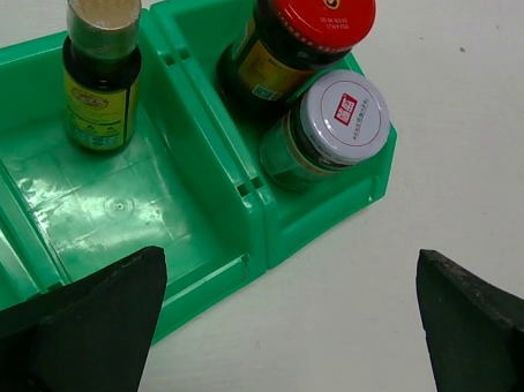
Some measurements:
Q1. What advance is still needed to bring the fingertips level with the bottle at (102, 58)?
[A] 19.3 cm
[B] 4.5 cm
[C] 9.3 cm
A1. C

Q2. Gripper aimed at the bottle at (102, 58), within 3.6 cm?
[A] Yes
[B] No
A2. B

